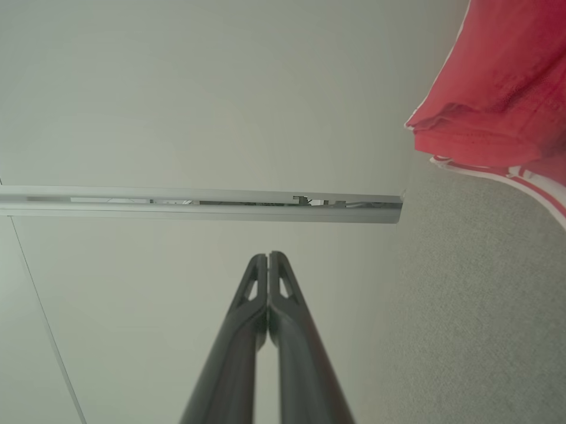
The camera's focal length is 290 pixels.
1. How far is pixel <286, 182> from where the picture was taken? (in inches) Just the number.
28.0
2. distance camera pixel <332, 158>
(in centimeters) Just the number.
69.0
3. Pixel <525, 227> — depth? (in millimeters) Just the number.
195
